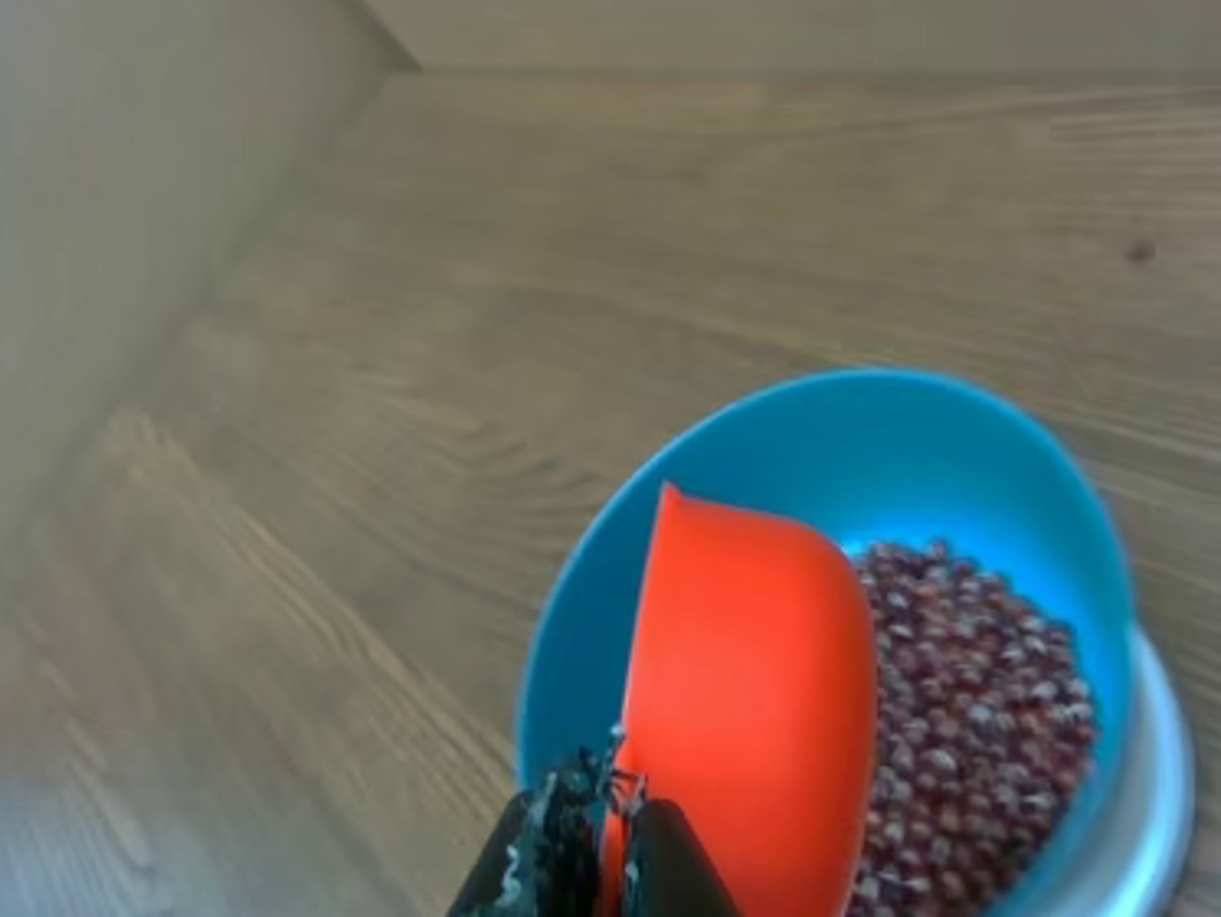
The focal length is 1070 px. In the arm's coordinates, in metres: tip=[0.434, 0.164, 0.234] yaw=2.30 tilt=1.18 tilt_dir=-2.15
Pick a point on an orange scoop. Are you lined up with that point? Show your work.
Orange scoop: at (751, 692)
Where the gripper would land if lowered vertically: below the picture
Error right in the picture ≈ 0.007 m
Error up in the picture ≈ 0.019 m
Picture right, in the arm's axes = (cos(yaw), sin(yaw)) = (cos(2.30), sin(2.30)) = (-0.666, 0.746)
Picture up, in the arm's axes = (-sin(yaw), cos(yaw)) = (-0.746, -0.666)
Move = error right × picture right + error up × picture up = 0.007 × (-0.666, 0.746) + 0.019 × (-0.746, -0.666) = (-0.019, -0.007) m
Goal = tip + move = (0.434, 0.164) + (-0.019, -0.007) = (0.415, 0.157) m
Distance to move = √((-0.019)² + (-0.007)²) = 0.02025 m
Lined up (within 0.02 m)? 0.02025 ≥ 0.02, so no
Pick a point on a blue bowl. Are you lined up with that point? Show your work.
Blue bowl: at (882, 453)
Where the gripper would land if lowered vertically: below the picture
Error right in the picture ≈ -0.015 m
Error up in the picture ≈ 0.166 m
Picture right, in the arm's axes = (cos(yaw), sin(yaw)) = (cos(2.30), sin(2.30)) = (-0.666, 0.746)
Picture up, in the arm's axes = (-sin(yaw), cos(yaw)) = (-0.746, -0.666)
Move = error right × picture right + error up × picture up = -0.015 × (-0.666, 0.746) + 0.166 × (-0.746, -0.666) = (-0.114, -0.122) m
Goal = tip + move = (0.434, 0.164) + (-0.114, -0.122) = (0.320, 0.042) m
Distance to move = √((-0.114)² + (-0.122)²) = 0.167 m
Lined up (within 0.02 m)? 0.167 ≥ 0.02, so no
